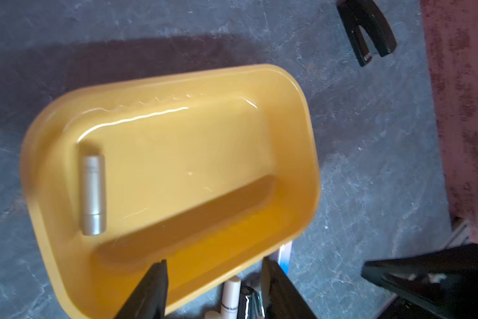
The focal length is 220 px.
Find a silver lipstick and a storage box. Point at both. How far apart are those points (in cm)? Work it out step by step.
Silver lipstick: at (92, 194), depth: about 18.6 cm
Storage box: at (288, 145), depth: about 26.0 cm
Gap across the image: about 19.7 cm
Depth gap = 26.0 - 18.6 = 7.4 cm
Total distance = sqrt(gap across the image^2 + depth gap^2) = sqrt(19.7^2 + 7.4^2) = 21.0 cm
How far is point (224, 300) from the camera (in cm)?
25.0
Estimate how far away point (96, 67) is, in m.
0.207
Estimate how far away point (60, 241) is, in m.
0.151
